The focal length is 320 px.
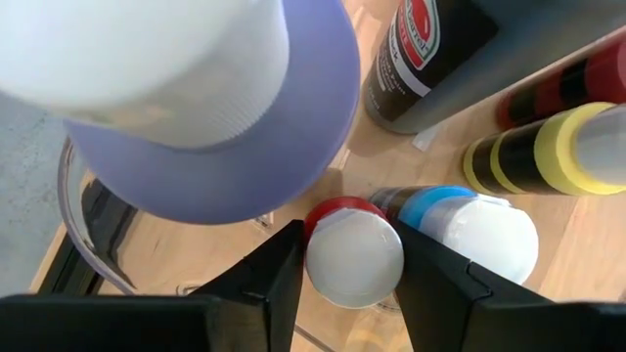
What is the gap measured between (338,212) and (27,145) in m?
1.289

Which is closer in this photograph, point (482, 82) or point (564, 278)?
point (482, 82)

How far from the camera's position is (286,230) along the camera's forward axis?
0.315ft

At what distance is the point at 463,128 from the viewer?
0.187 metres

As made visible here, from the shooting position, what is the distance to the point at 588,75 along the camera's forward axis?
128 mm

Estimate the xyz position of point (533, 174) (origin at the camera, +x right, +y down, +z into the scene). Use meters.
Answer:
(0.090, -0.002, 0.130)

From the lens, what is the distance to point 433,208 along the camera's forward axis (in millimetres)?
96

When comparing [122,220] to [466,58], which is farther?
[122,220]

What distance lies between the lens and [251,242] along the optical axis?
0.185 m

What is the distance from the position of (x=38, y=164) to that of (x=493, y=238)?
129.4 cm

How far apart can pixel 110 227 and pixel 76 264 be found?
2.6 centimetres

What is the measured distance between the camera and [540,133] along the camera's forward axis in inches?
4.95

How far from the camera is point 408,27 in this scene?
10.1 centimetres

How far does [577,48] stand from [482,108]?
0.121m

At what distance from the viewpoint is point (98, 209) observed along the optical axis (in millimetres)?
174

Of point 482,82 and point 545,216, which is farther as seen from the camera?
point 545,216

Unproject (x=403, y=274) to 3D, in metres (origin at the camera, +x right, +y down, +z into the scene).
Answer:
(0.025, 0.027, 0.089)

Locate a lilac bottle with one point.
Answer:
(216,108)
